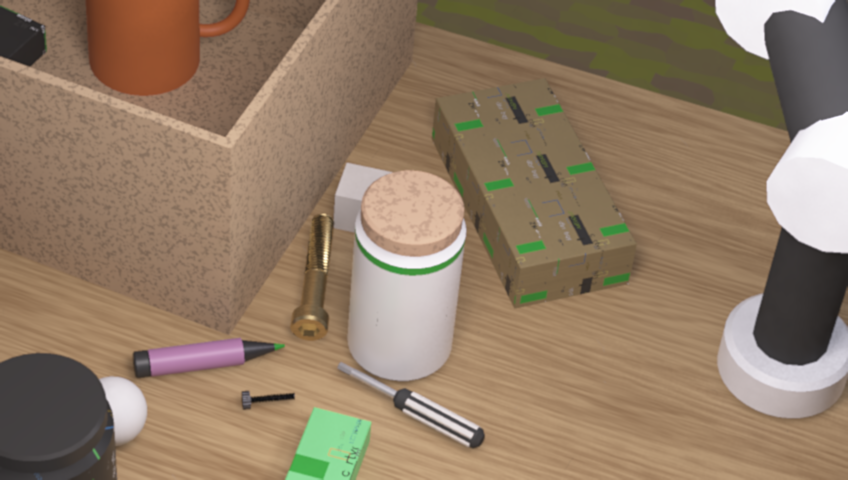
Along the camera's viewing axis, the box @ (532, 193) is 1.44 m out.
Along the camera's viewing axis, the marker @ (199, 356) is 1.36 m out.
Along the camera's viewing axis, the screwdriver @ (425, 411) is 1.34 m out.
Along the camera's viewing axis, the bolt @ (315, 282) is 1.40 m out.
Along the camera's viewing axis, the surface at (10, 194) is 1.39 m out.
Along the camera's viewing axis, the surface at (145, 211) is 1.34 m out.
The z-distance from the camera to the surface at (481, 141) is 1.48 m.
